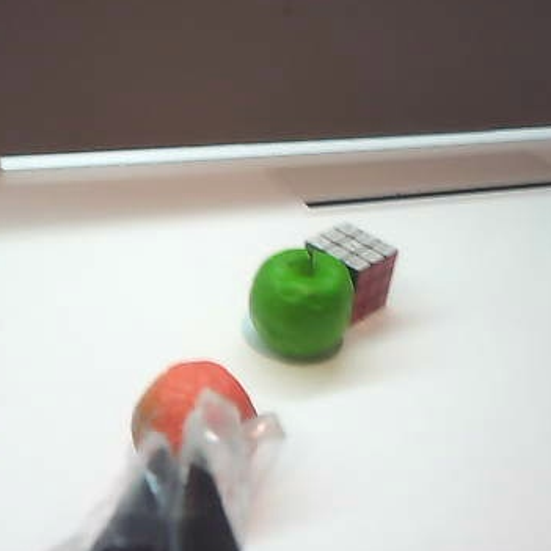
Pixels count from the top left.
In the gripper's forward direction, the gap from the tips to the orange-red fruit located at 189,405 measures 224 mm.
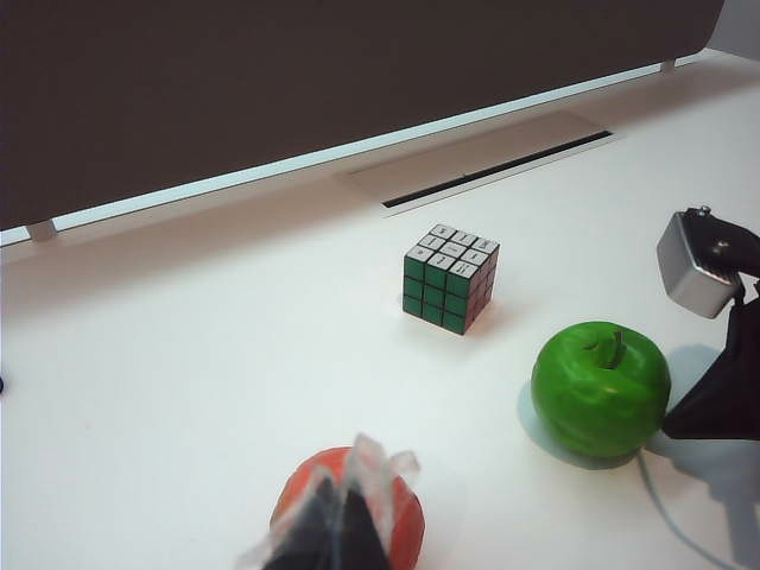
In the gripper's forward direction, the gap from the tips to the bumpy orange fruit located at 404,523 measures 100 mm.
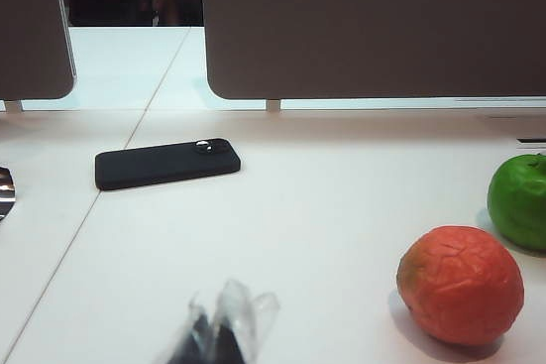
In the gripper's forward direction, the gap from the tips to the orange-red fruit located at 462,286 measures 133 mm.
